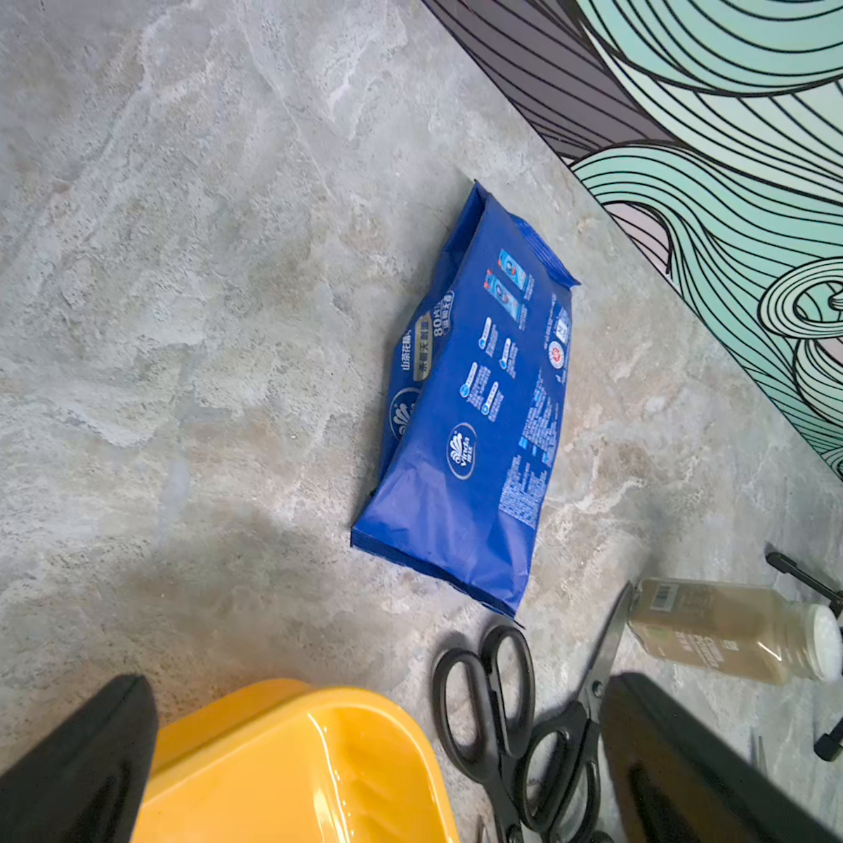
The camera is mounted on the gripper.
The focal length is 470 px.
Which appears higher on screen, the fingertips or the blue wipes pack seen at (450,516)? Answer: the blue wipes pack seen at (450,516)
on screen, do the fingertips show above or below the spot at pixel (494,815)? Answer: above
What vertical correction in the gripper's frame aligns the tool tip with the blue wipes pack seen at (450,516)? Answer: 60 mm down
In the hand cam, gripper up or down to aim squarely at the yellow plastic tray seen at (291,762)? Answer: down
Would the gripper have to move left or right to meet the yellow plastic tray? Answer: left
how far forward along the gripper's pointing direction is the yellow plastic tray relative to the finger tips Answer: 59 mm
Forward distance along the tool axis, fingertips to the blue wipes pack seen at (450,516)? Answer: 137 mm
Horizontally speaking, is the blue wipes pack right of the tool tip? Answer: yes
